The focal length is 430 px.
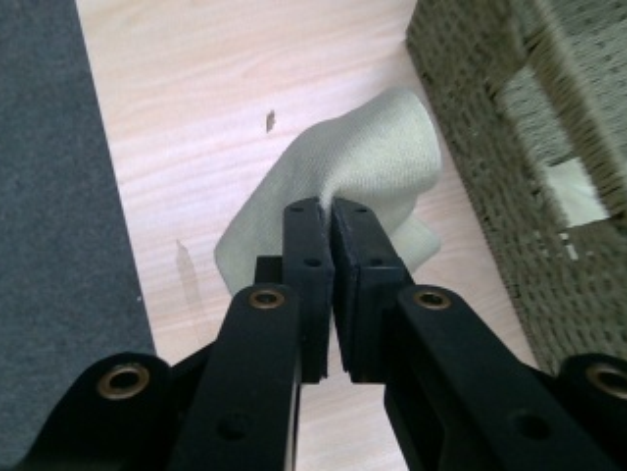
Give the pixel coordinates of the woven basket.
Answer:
(567, 197)

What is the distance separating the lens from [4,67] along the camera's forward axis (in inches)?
37.70

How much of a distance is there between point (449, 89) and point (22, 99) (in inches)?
40.77

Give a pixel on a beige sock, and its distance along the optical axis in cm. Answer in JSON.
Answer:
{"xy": [361, 177], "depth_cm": 13.2}

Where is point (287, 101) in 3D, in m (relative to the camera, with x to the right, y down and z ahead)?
(-0.019, -0.093, 0.295)

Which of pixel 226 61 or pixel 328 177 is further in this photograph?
pixel 226 61

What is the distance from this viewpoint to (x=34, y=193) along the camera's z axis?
35.44 inches

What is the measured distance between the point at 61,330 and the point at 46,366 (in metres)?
0.074

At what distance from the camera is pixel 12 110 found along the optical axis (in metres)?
0.936

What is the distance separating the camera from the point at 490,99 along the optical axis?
0.763ft

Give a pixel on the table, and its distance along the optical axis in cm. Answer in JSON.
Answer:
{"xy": [194, 108], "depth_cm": 29.1}

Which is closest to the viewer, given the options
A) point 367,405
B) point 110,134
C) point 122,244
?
point 367,405

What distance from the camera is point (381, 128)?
0.136 m

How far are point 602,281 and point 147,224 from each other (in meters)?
0.252

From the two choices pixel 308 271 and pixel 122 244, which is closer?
pixel 308 271

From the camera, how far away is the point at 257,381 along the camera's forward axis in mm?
57

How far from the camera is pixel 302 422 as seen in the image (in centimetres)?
25.2

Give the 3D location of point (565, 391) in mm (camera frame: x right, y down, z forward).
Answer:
(36, 22, 62)

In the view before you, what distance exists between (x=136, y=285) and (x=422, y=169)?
845 mm

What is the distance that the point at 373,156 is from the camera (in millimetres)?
133
